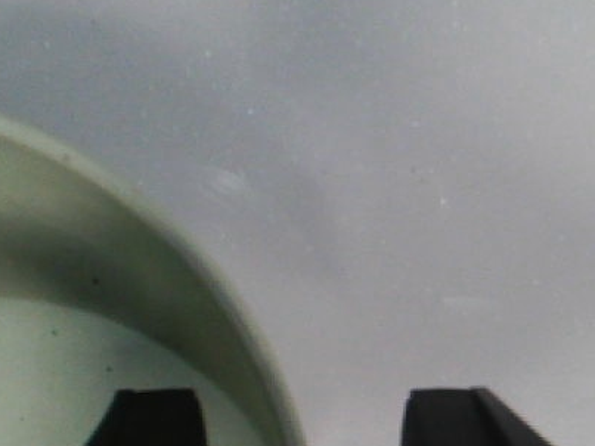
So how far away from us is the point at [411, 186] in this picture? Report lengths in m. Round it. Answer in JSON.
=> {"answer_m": 0.16}
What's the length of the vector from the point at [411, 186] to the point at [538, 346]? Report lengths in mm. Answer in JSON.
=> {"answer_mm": 44}
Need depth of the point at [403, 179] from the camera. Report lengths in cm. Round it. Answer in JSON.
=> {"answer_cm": 16}
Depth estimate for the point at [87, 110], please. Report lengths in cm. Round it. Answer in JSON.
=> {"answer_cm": 16}
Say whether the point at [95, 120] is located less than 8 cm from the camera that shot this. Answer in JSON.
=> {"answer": false}
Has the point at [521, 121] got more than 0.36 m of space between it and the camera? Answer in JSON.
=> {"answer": false}
